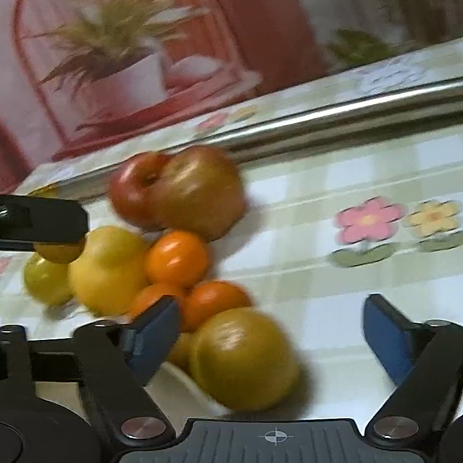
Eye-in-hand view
Q1. Tell me the width of the brown fruit at pixel 196,195 in the real world.
(1) 18 mm (2) 62 mm (3) 34 mm
A1. (2)

